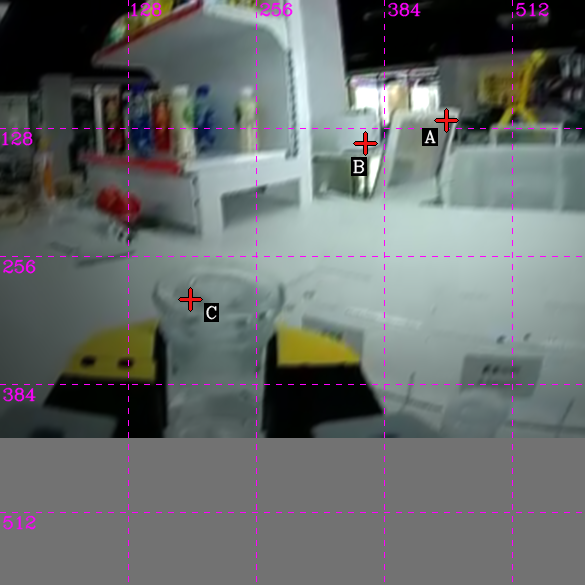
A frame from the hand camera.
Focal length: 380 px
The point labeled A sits 145 cm from the camera.
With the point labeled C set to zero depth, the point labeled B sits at 254 cm.
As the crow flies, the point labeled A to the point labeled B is 122 cm.
